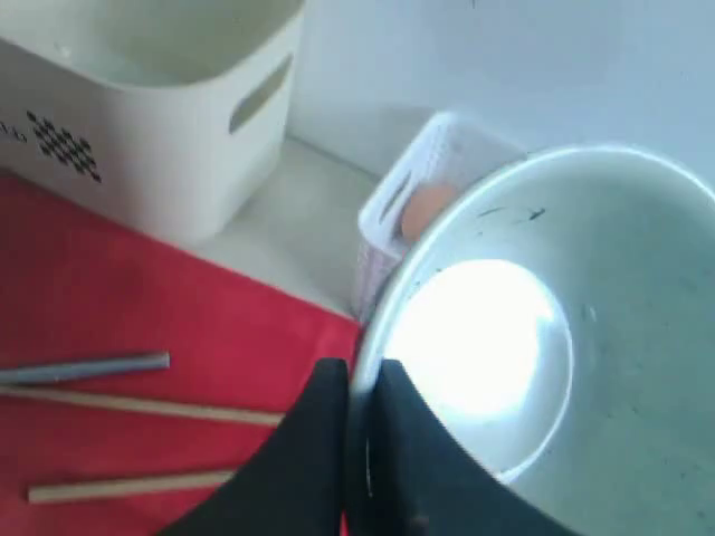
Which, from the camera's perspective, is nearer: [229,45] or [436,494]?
[436,494]

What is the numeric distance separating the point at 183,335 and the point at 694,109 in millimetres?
341

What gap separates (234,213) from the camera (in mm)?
411

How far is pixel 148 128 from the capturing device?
0.295 meters

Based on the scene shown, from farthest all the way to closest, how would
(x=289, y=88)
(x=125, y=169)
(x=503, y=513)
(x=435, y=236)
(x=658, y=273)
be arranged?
1. (x=289, y=88)
2. (x=125, y=169)
3. (x=658, y=273)
4. (x=435, y=236)
5. (x=503, y=513)

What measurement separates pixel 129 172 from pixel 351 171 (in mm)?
198

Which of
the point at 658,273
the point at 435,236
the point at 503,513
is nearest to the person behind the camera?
the point at 503,513

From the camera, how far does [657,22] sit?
0.310 meters

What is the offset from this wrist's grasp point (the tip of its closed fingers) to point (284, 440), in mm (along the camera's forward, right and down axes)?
(-37, -12, -4)

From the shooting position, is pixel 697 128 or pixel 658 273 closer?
pixel 658 273

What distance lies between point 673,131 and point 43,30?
48.2 centimetres

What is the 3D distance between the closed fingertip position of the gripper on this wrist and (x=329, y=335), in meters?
0.241

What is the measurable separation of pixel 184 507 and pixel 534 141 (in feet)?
1.051

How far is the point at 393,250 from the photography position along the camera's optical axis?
0.423 meters

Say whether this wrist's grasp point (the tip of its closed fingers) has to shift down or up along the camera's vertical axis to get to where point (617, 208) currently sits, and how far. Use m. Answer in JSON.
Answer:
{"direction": "up", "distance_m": 0.043}

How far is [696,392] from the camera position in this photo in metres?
0.150

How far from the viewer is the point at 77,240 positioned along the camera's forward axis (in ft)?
1.211

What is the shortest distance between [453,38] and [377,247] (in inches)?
6.20

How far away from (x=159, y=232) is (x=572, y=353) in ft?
0.940

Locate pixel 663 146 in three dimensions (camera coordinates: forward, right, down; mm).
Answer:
(357, 198, -64)

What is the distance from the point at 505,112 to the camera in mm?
387

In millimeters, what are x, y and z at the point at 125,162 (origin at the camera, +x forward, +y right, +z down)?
(320, -132, -48)

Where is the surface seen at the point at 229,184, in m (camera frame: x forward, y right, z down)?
(0.373, -0.085, -0.042)

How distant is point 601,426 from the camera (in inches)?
6.31

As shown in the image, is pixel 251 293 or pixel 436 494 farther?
pixel 251 293

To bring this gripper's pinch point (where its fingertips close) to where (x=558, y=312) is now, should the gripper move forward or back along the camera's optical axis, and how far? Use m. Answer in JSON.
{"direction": "forward", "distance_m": 0.045}

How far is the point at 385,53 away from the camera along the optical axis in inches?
15.65
